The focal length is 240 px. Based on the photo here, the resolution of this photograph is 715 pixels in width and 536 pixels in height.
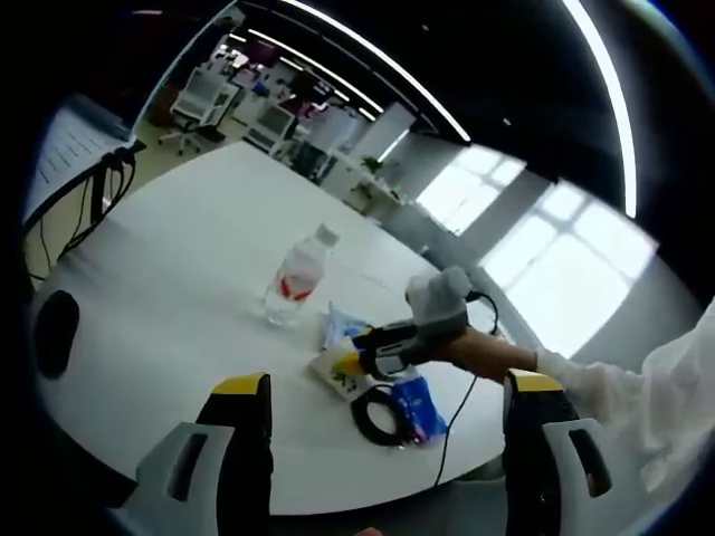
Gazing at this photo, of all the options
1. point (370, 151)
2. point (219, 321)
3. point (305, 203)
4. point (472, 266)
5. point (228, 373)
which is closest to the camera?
point (228, 373)

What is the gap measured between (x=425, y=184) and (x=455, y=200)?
1048 millimetres

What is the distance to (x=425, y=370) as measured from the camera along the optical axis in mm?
539

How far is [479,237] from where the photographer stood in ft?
10.592

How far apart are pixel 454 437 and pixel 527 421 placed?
457 mm

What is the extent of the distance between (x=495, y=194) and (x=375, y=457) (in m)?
3.834

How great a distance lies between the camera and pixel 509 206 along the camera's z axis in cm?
300.4

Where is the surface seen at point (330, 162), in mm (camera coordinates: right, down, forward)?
(-677, -1531, 2884)

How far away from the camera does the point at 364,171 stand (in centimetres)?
344.1

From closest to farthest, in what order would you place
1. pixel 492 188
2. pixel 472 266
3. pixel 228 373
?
pixel 228 373
pixel 472 266
pixel 492 188

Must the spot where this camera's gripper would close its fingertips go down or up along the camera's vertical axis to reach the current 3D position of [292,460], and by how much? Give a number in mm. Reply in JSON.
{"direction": "down", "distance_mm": 159}

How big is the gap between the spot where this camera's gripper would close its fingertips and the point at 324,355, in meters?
0.203

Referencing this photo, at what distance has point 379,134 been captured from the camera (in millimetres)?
5035

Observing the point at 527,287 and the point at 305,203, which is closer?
the point at 305,203

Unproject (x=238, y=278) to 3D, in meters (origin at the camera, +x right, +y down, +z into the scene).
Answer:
(-0.236, 0.004, 0.344)

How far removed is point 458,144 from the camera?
14.469ft

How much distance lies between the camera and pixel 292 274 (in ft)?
0.972

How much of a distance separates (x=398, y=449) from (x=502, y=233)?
3.251 meters

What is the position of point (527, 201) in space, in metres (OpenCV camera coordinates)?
(2.097, -1.061, 2.782)

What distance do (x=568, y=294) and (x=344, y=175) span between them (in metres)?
3.176

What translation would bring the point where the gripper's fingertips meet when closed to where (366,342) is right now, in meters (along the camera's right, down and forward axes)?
(-0.018, 0.052, 0.232)

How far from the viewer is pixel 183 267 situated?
26.6 cm

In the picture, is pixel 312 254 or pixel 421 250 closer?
pixel 312 254

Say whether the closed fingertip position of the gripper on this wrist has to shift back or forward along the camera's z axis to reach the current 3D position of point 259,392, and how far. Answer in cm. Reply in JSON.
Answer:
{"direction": "back", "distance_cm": 4.2}

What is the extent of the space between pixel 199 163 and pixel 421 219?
229.6cm

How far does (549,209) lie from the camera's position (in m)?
2.497

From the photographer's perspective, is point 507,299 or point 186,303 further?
point 507,299
